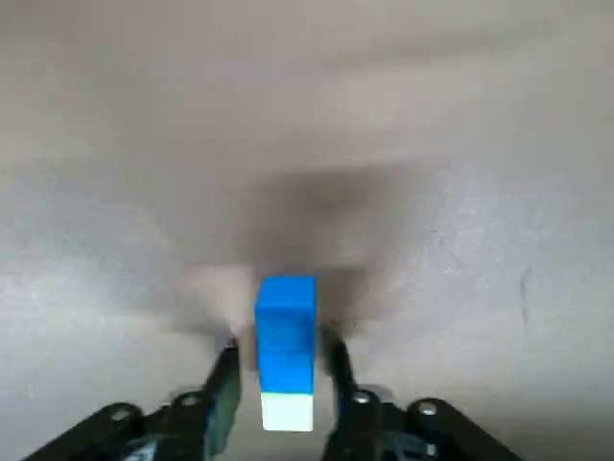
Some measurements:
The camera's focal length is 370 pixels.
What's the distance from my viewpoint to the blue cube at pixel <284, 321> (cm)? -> About 12.1 cm.
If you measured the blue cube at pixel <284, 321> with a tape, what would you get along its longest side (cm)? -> About 5.8 cm.
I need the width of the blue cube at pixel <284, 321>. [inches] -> About 0.8 in.
